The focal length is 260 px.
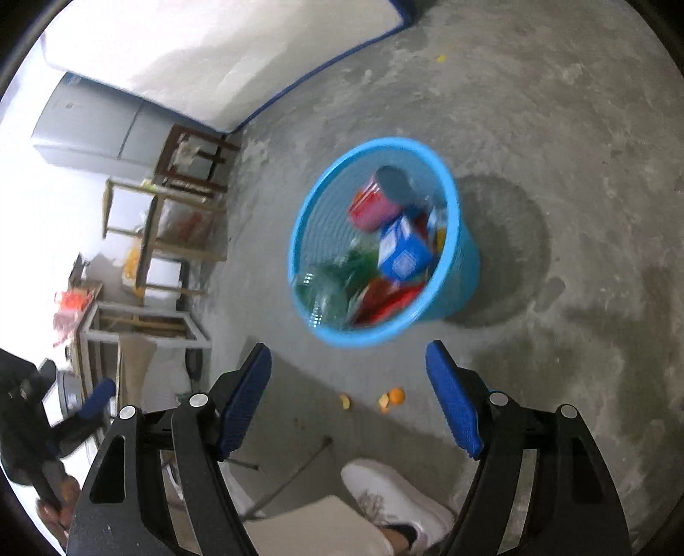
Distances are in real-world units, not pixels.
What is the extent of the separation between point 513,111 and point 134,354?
3.841ft

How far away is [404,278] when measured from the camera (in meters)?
0.258

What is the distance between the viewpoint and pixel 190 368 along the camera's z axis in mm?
1351

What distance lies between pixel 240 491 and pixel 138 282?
1.141 meters

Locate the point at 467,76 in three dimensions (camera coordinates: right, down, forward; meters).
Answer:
(0.258, -0.446, 0.398)

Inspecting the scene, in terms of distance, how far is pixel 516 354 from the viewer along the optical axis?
1.032ft

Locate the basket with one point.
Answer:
[466, 265]

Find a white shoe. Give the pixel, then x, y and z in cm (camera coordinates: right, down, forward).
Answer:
(393, 501), at (8.5, 40.9, 36.1)

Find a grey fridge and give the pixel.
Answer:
(86,124)

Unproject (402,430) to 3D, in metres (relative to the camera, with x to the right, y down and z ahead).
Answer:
(0.098, 0.271, 0.423)

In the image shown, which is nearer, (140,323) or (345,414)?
(345,414)

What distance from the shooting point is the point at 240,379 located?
8.0 cm

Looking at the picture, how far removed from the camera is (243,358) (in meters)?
0.884

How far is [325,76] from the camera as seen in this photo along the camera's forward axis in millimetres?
785

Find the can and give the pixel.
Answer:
(372, 205)

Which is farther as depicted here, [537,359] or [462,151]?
[462,151]

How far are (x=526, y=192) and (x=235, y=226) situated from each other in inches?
43.51

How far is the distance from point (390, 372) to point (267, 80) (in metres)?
1.263

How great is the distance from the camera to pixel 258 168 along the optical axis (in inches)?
40.38

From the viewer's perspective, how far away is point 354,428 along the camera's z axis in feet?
1.635

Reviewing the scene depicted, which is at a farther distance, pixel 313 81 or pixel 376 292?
pixel 313 81
